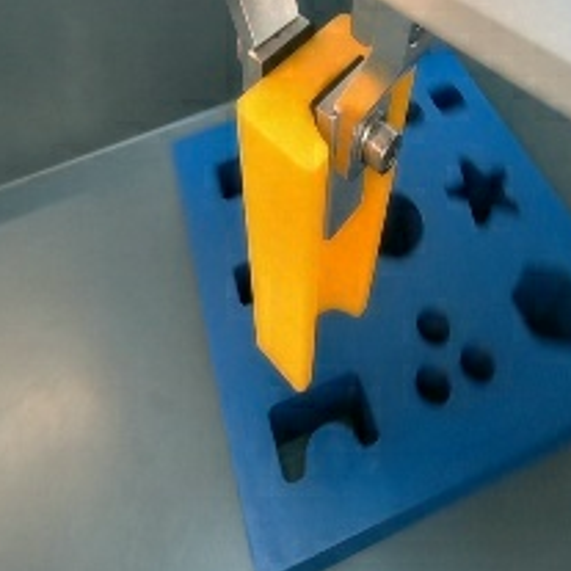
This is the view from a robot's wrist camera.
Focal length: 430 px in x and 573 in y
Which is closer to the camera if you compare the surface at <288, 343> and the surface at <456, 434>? The surface at <288, 343>
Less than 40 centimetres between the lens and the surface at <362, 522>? Yes
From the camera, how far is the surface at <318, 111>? 10.8 centimetres
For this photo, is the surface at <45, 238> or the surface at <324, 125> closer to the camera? The surface at <324, 125>
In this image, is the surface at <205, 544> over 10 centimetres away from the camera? Yes
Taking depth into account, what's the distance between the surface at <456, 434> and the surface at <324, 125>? 15.5 centimetres
